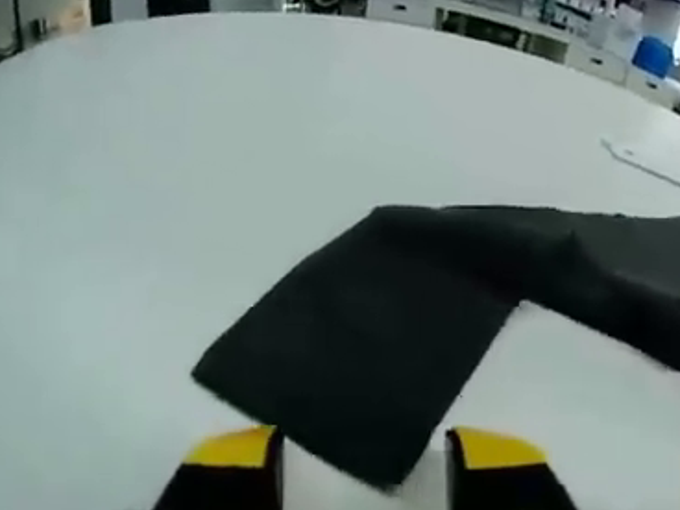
| the white bench at (84, 204) depth value | 229 millimeters. |
| straight-line distance the surface at (206, 472) to the dark sleeve at (379, 331) | 102 millimeters. |
| distance from camera to the dark sleeve at (379, 331) | 169 millimeters. |
| the surface at (206, 472) depth value | 84 millimeters. |
| straight-line distance the surface at (215, 12) to the white bench at (84, 204) | 2470 millimeters. |
| depth reading for the surface at (607, 505) | 104 millimeters. |
| the surface at (398, 403) observed depth | 142 millimeters. |
